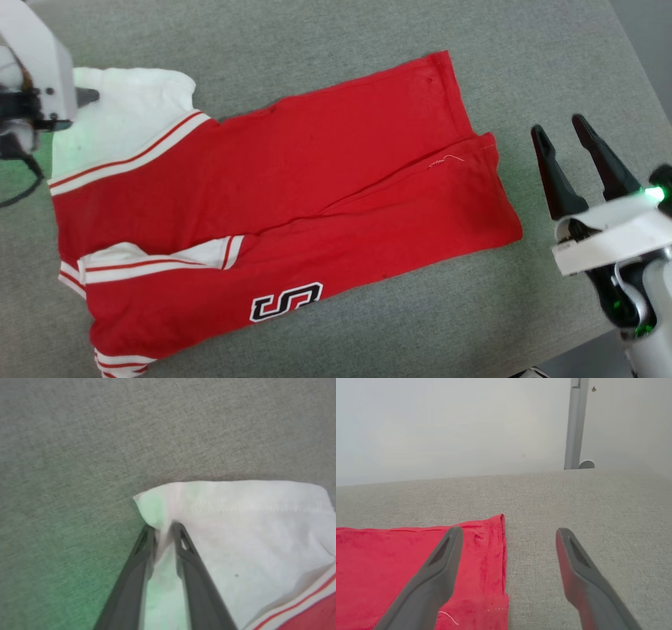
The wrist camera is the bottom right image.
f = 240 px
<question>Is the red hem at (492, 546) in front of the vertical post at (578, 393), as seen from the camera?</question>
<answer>Yes.</answer>
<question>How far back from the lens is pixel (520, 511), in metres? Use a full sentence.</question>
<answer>From where the picture was taken, pixel (520, 511) is about 0.307 m away.</answer>
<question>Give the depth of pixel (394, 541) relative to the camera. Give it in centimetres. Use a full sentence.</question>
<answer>The camera is separated from pixel (394, 541) by 27.2 cm.</answer>
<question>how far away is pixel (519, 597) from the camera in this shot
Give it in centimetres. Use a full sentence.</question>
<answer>In camera coordinates, pixel (519, 597) has a depth of 21.4 cm.</answer>
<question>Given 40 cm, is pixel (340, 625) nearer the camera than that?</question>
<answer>Yes.</answer>
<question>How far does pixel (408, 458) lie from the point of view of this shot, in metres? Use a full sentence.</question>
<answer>Pixel (408, 458) is at a depth of 0.567 m.</answer>
